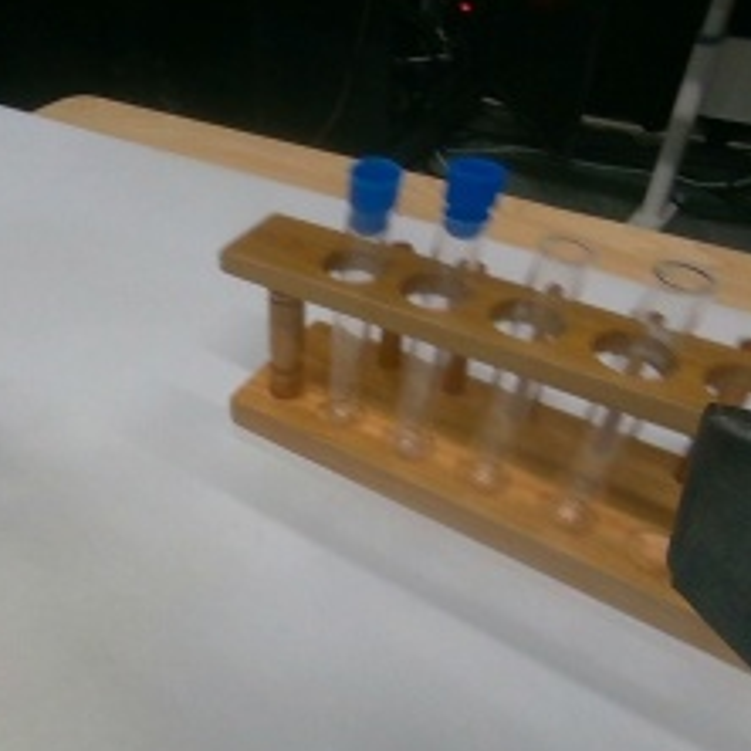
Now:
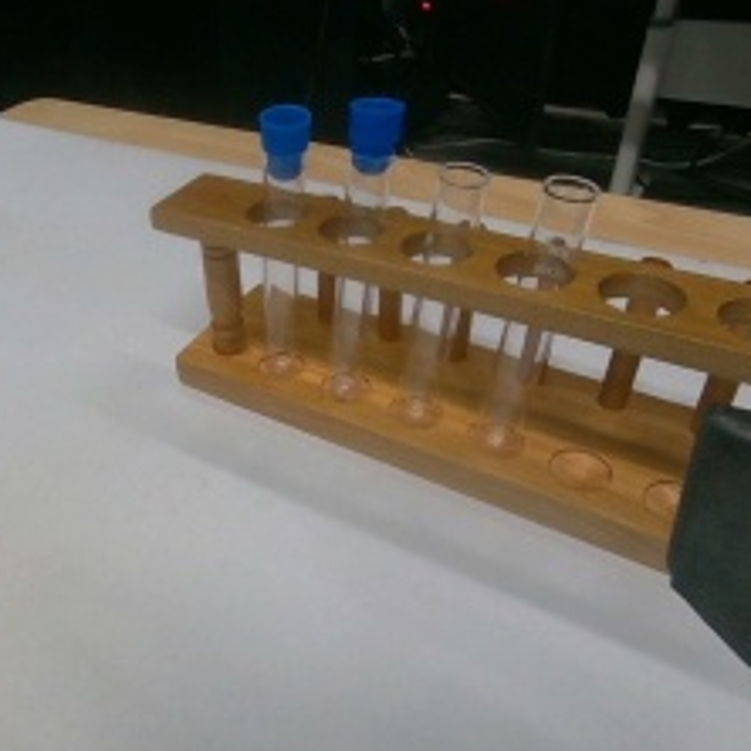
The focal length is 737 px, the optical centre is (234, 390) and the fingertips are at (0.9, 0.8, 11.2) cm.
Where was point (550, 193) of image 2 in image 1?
[661, 277]
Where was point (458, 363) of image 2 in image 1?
[530, 426]
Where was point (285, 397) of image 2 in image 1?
[344, 449]
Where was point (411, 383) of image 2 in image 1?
[482, 446]
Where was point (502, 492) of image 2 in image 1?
[576, 572]
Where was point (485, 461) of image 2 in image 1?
[557, 537]
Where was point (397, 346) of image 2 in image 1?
[463, 401]
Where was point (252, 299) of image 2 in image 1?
[311, 337]
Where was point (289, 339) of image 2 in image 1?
[352, 387]
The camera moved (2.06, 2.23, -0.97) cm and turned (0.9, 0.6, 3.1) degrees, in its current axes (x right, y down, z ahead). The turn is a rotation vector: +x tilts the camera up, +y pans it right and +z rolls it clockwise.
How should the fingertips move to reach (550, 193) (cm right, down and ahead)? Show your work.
Same point in image 1: (661, 277)
Lens distortion: small
Corrected for the turn = (661, 277) rotated by (-0.9, -0.6, -3.1) degrees = (643, 267)
Disparity in x = 643 - 550 = 93 px
Pixels from centre = 643 - 234 = 409 px
Depth = (focal length · move right - pixels from centre · move ahead) / disparity = (737 · 2.06 - 409 · (-0.97)) / 93 = (1518.22 - (-396.73)) / 93 = 1914.95 / 93 = 20.6 cm
Right of the camera = (x - centre x) · depth / focal length = (550 - 234) · 20.6 / 737 = 8.8 cm
Down from the camera = (y - centre y) · depth / focal length = (193 - 390) · 20.6 / 737 = -5.5 cm
From the fingertips = (right, down, depth) - fingertips = (8.8, -5.5, 20.6) - (0.9, 0.8, 11.2) = (7.9, -6.3, 9.4) cm
Would closing now pinch that exact spot? no
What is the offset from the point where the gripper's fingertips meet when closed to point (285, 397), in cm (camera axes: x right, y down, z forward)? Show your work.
Same point in image 1: (344, 449)
Lens distortion: small
Corrected for the turn = (344, 449) rotated by (-0.9, -0.6, -3.1) degrees = (340, 455)
Disparity in y = 455 - 397 = 58 px
Pixels from centre = 455 - 390 = 65 px
Depth = (focal length · move down - pixels from centre · move ahead) / disparity = (737 · 2.23 - 65 · (-0.97)) / 58 = (1643.51 - (-63.05)) / 58 = 1706.56 / 58 = 29.4 cm
Right of the camera = (x - centre x) · depth / focal length = (285 - 234) · 29.4 / 737 = 2.0 cm
Down from the camera = (y - centre y) · depth / focal length = (397 - 390) · 29.4 / 737 = 0.3 cm
From the fingertips = (right, down, depth) - fingertips = (2.0, 0.3, 29.4) - (0.9, 0.8, 11.2) = (1.1, -0.5, 18.2) cm
Would closing now pinch that exact spot? no
